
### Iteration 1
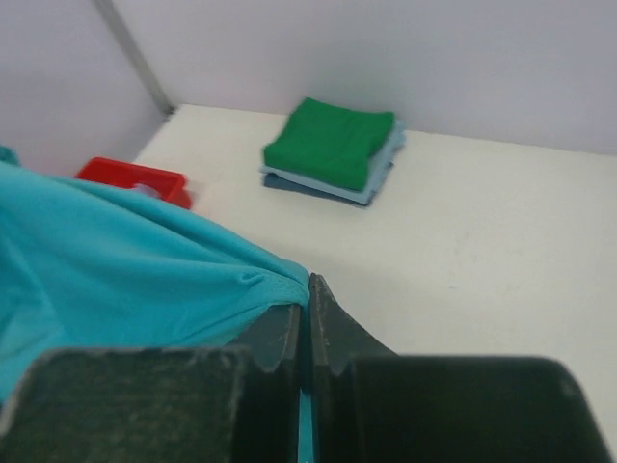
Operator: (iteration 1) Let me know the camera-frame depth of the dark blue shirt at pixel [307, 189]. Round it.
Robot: About 79 cm
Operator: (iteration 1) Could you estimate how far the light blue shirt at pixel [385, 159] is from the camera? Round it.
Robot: About 74 cm

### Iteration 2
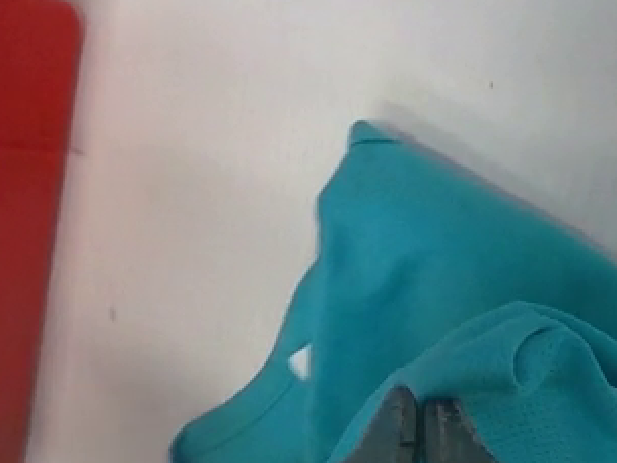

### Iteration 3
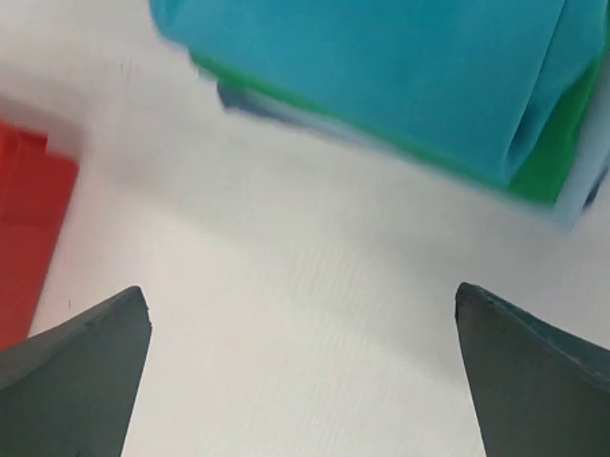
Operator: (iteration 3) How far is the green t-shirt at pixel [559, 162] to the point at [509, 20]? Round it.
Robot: About 6 cm
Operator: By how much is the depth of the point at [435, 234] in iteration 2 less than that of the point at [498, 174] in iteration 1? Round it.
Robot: 50 cm
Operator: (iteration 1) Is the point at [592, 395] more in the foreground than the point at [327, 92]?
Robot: Yes
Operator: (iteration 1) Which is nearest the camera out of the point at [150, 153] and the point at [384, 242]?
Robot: The point at [384, 242]
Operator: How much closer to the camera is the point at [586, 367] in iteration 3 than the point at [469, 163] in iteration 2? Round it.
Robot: 15 cm
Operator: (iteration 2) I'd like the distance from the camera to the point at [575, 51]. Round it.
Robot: About 22 cm
